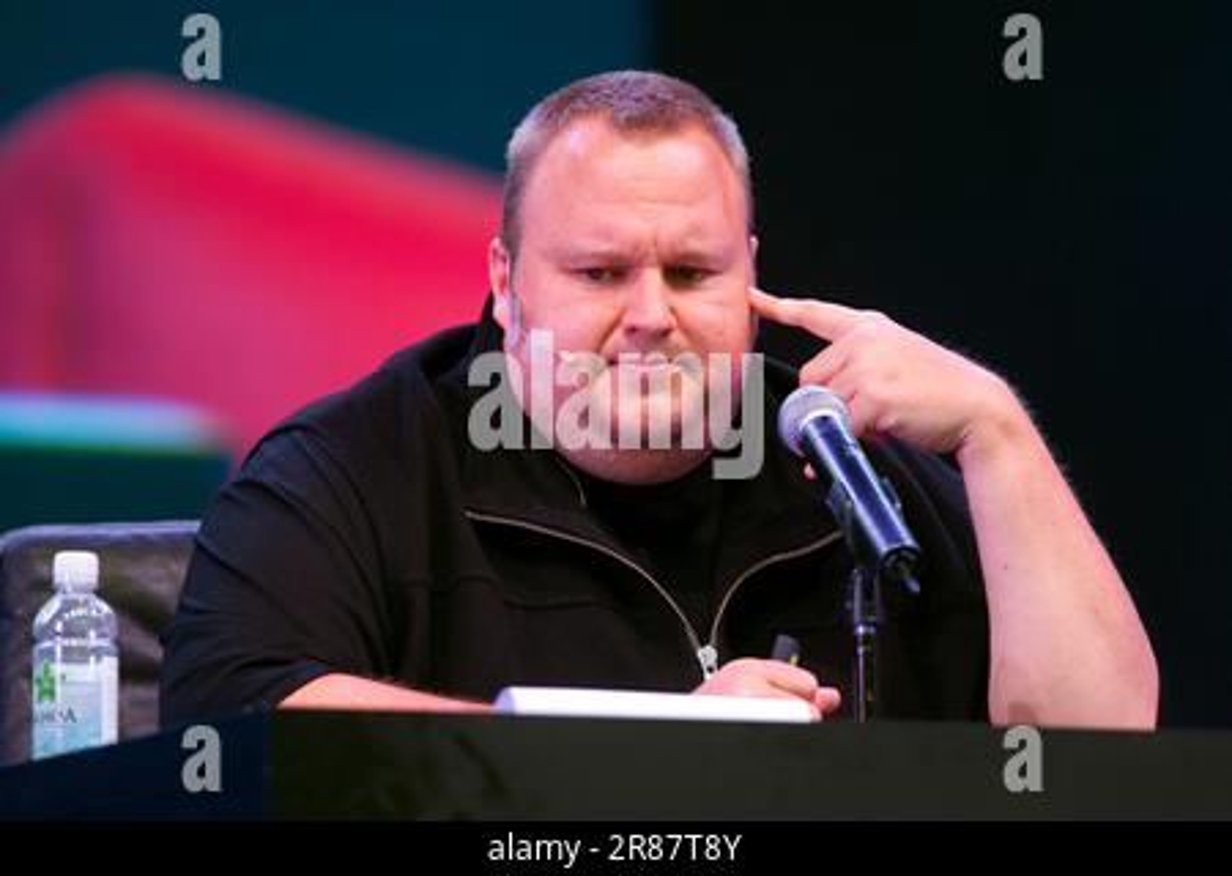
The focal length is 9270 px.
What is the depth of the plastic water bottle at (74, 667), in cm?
543.9
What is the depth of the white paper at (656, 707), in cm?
494.3
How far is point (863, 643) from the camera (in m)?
5.20
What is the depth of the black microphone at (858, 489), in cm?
515.5
